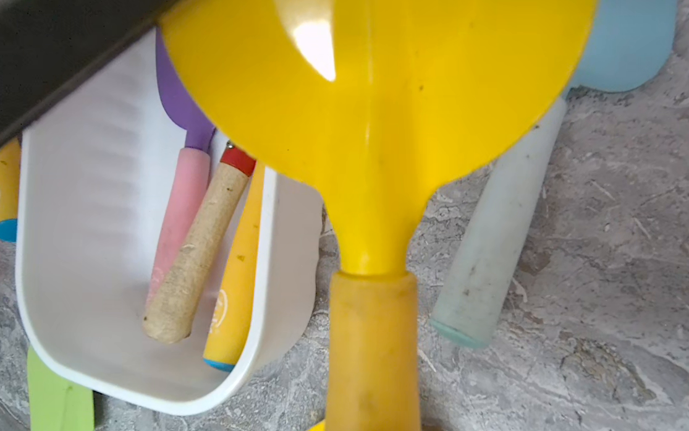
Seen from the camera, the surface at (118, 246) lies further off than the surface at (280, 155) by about 17.5cm.
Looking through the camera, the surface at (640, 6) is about 16.4cm away.
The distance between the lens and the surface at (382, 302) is 7.7cm.
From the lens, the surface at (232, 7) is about 8.2cm away.
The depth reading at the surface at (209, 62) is 8.3cm.
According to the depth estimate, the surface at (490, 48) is 7.5cm from the camera.
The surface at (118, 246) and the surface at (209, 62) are 21.5cm apart.
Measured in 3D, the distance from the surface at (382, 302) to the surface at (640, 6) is 16.8cm.
